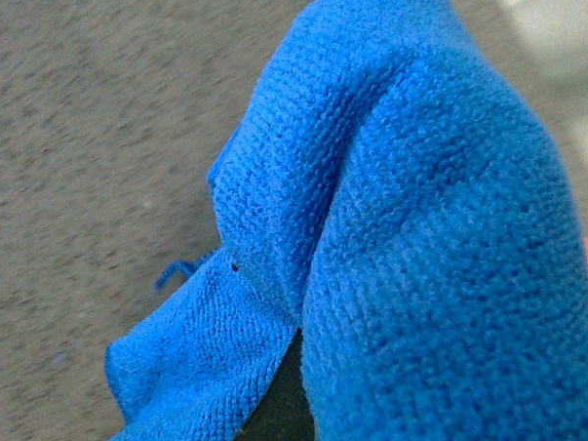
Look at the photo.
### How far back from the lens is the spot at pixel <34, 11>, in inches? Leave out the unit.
7.1

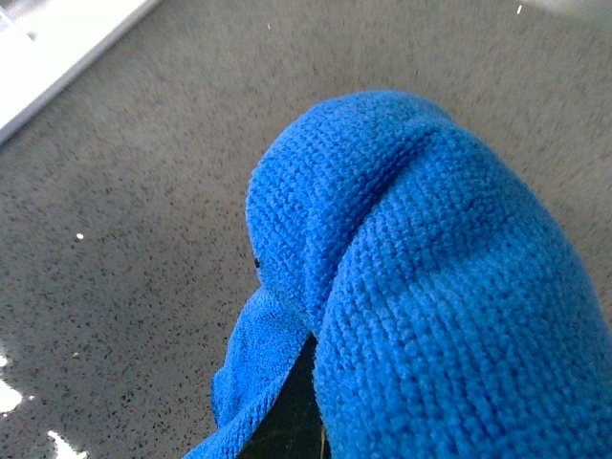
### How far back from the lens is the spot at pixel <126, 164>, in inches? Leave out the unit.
11.7

